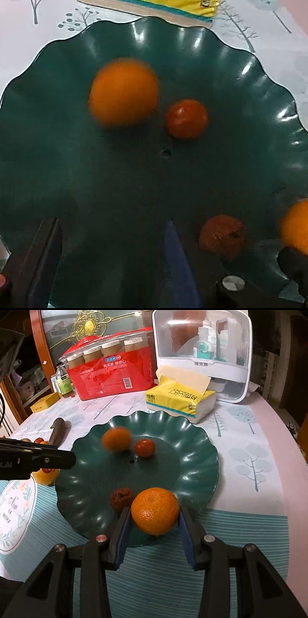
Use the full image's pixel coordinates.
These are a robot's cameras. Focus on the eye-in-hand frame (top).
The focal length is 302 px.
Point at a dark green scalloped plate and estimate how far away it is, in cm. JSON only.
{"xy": [62, 137], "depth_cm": 20.7}
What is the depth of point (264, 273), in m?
0.168
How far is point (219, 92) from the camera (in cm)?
23.5
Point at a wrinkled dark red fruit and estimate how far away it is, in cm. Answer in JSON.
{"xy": [224, 234], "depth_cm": 16.3}
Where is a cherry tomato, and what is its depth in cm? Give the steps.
Pixel: (186, 118)
Edges: (165, 119), (208, 119)
Apparent span = 208 − 165 = 43 px
Actual span ≈ 3.0 cm
Depth = focal length × actual span / apparent span = 302 × 3.0 / 43 = 21.1 cm
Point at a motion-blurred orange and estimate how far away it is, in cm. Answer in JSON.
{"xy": [124, 92], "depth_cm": 18.1}
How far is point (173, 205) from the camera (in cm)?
19.3
